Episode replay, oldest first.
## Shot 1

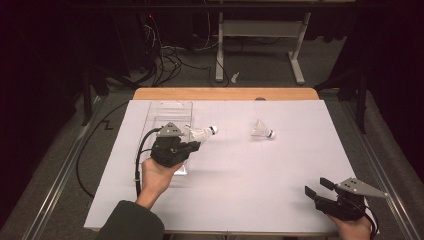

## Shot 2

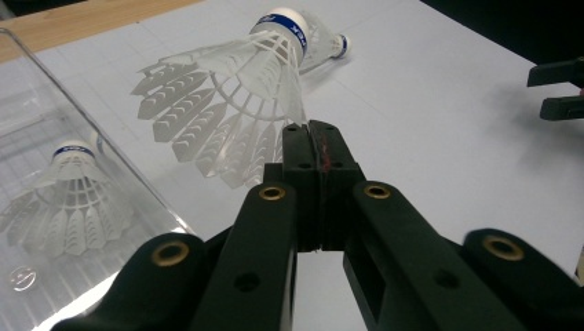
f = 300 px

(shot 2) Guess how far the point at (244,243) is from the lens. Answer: The camera is 61 mm from the point at (244,243).
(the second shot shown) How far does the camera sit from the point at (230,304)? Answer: Somewhere near 48 mm.
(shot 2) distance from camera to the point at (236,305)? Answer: It's roughly 48 mm from the lens.
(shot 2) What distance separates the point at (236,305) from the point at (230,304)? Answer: Around 1 mm.
